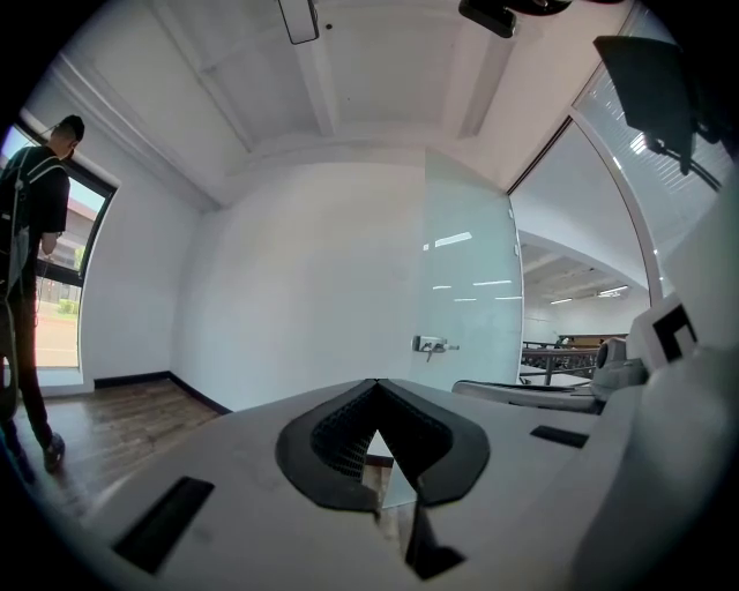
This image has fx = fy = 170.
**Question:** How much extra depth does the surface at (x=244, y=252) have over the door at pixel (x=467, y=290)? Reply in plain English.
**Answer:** Just about 358mm.

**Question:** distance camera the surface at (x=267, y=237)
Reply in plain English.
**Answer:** Depth: 1322mm.

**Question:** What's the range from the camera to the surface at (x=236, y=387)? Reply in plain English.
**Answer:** I'd say 1139mm.

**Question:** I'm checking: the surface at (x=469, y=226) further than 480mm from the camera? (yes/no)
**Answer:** yes

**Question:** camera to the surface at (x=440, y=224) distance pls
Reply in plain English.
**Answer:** The surface at (x=440, y=224) sits about 974mm away.

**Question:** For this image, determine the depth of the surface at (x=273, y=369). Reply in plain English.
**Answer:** The camera is 1149mm from the surface at (x=273, y=369).

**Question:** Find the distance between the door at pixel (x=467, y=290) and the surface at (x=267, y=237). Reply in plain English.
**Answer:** I'd say 1573mm.

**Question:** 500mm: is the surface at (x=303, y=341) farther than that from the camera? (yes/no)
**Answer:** yes

